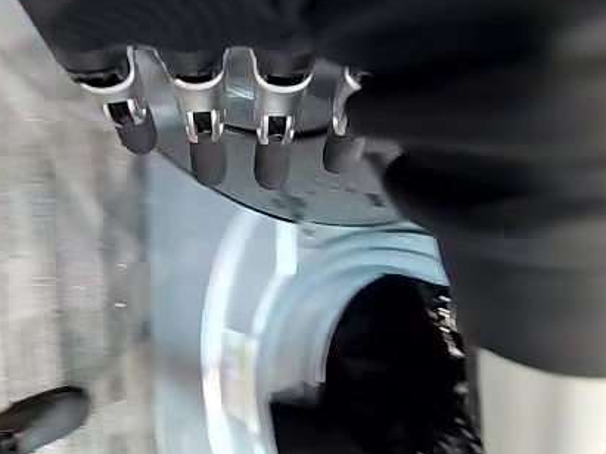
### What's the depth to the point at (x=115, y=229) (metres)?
0.596 metres

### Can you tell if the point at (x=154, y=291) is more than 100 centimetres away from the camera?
no

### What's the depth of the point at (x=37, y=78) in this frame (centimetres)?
51.8 centimetres

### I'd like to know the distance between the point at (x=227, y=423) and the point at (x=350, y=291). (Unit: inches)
9.0 inches

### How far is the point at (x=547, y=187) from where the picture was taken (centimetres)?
6.9 centimetres

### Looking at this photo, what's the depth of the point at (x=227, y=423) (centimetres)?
51.0 centimetres

